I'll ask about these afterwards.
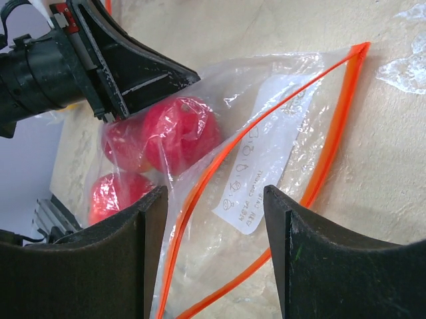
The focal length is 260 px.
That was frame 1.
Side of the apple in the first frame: left.
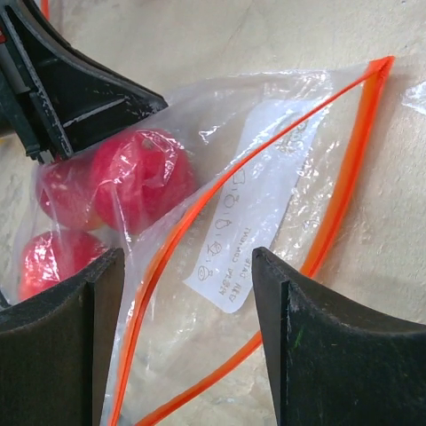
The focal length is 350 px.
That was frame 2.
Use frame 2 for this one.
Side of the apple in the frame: left.
